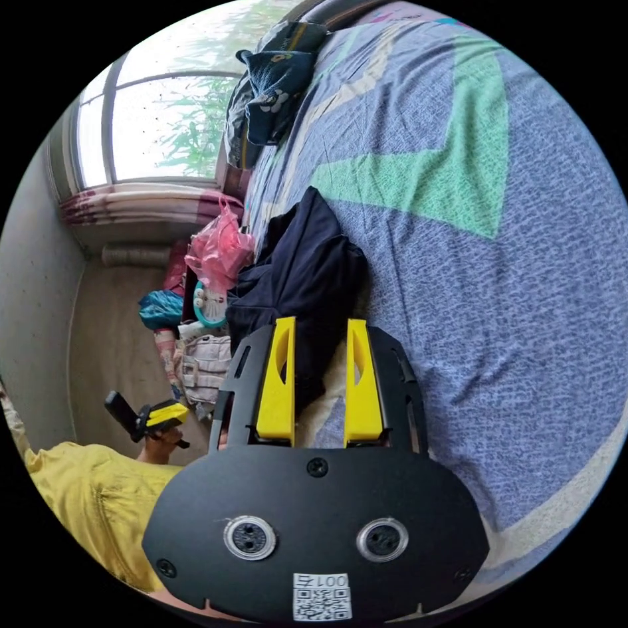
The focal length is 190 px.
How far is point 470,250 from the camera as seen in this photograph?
0.094 meters

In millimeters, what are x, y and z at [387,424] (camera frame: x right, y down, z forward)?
(27, 41, 59)

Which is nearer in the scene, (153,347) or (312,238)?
(312,238)

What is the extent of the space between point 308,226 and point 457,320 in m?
0.205

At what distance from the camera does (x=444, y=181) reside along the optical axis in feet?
0.334

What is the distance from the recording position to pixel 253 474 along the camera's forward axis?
4.0cm

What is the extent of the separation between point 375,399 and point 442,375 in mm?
82

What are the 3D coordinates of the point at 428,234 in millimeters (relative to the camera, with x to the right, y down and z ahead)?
(89, -63, 123)

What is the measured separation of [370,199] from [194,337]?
44.28 inches

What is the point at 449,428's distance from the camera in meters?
0.099

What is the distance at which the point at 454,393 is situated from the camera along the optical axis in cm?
10.2

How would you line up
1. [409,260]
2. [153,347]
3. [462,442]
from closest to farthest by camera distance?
[462,442], [409,260], [153,347]

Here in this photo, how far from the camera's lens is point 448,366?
0.109 meters

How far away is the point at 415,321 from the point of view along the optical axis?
13.8 cm

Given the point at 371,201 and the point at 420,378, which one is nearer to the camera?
the point at 420,378

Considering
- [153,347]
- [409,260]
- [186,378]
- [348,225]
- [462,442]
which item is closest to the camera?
[462,442]

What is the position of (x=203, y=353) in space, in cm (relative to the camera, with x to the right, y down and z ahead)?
(-61.5, 21.2, 92.7)

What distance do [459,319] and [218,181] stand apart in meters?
2.299

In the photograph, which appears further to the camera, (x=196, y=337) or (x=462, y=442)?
(x=196, y=337)

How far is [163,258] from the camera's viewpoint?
189.9cm

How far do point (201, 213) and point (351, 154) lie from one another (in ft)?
6.395

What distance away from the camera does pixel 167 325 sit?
1.458m
